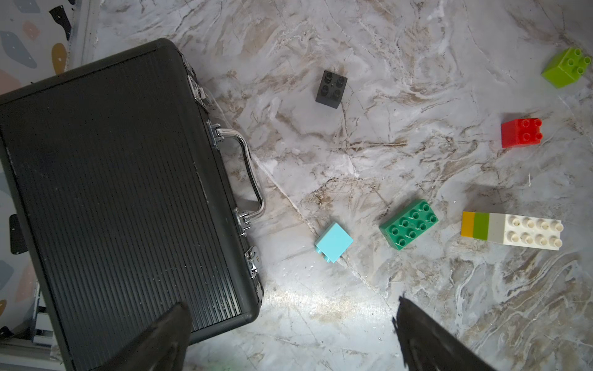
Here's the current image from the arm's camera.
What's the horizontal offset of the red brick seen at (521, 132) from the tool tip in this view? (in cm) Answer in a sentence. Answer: The TCP must translate sideways to align with the red brick seen at (521, 132), by 29.8 centimeters to the right.
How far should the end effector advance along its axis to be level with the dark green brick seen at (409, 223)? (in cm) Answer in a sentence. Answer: Projected onto the approach axis, the distance from the fingertips to the dark green brick seen at (409, 223) comes to 15.8 centimeters.
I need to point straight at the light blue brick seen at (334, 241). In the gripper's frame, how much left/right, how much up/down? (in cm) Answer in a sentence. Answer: The sideways and vertical offset from the gripper's axis to the light blue brick seen at (334, 241) is 5.2 centimeters to the right and 8.4 centimeters down.
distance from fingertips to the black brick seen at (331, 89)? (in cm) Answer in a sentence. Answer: The Euclidean distance from the gripper fingertips to the black brick seen at (331, 89) is 25.1 centimeters.
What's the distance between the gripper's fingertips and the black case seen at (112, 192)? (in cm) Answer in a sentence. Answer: The black case lies roughly 22.7 centimeters from the fingertips.
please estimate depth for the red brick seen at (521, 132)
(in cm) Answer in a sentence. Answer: The range from the camera to the red brick seen at (521, 132) is 27.2 centimeters.
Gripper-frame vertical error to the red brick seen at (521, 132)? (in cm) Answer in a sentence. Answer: The TCP, moving up or down in gripper coordinates to center on the red brick seen at (521, 132), needs to go 3.2 centimeters up.
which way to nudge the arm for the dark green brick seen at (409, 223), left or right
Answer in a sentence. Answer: For alignment with the dark green brick seen at (409, 223), the direction of travel is right.
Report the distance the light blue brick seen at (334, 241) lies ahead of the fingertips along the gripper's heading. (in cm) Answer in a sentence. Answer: Projected onto the approach axis, the distance from the fingertips to the light blue brick seen at (334, 241) comes to 14.9 centimeters.
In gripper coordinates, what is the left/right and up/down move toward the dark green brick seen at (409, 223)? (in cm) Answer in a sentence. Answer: The sideways and vertical offset from the gripper's axis to the dark green brick seen at (409, 223) is 14.9 centimeters to the right and 6.4 centimeters down.
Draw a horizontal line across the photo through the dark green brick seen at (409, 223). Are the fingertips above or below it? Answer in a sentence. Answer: The fingertips appear below the dark green brick seen at (409, 223) in the photo.
